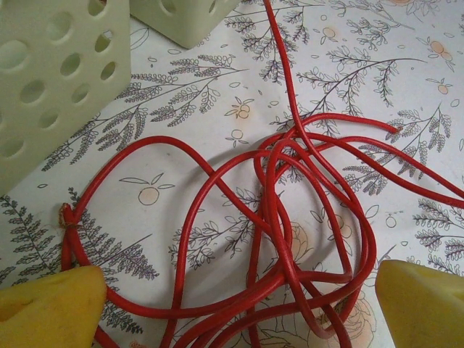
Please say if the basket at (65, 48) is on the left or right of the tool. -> left
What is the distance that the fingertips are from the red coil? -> 0.5 in
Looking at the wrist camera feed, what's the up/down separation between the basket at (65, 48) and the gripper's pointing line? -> up by 2.7 in
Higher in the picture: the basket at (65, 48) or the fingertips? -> the basket at (65, 48)
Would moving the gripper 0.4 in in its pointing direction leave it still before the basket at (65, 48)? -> yes
